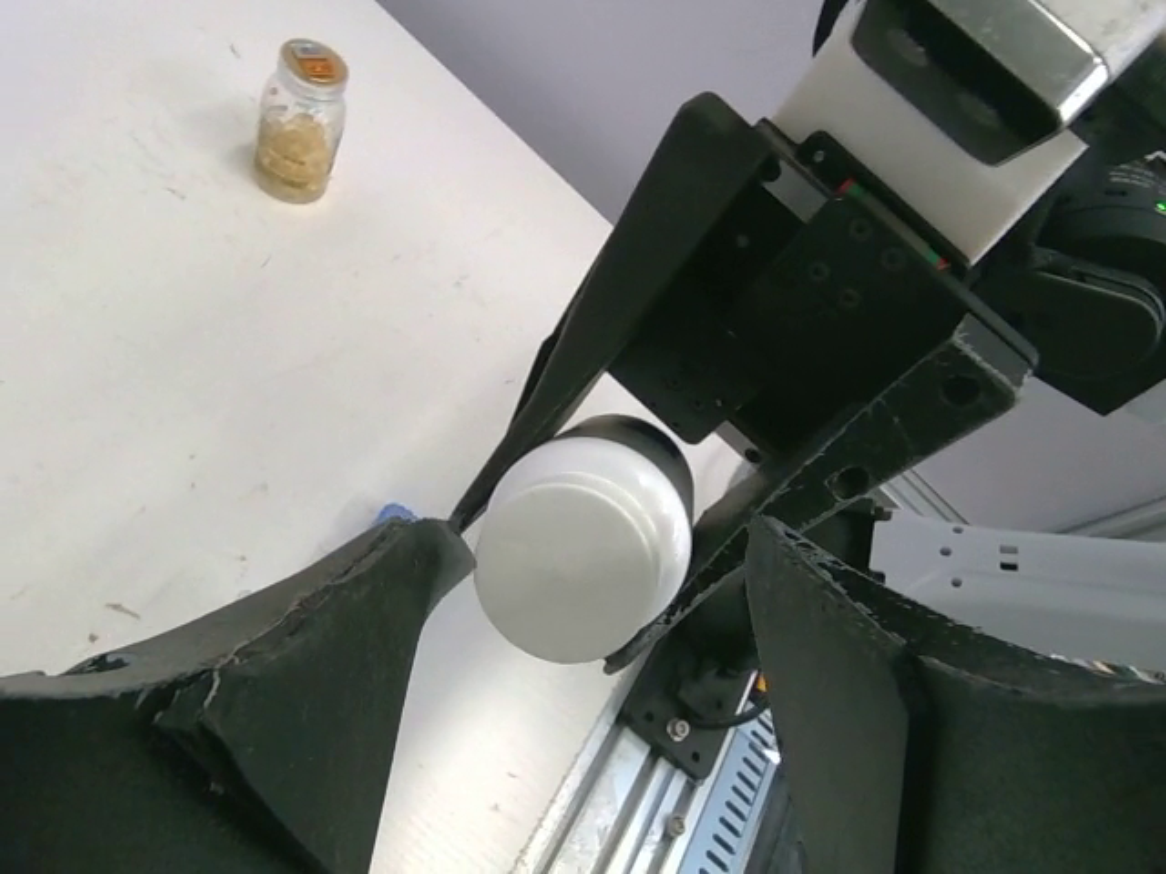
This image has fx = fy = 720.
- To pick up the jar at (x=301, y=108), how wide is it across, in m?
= 0.049
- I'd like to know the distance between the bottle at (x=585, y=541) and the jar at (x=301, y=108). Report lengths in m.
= 0.404
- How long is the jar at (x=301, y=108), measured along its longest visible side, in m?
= 0.100
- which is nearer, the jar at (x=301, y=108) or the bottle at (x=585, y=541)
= bottle
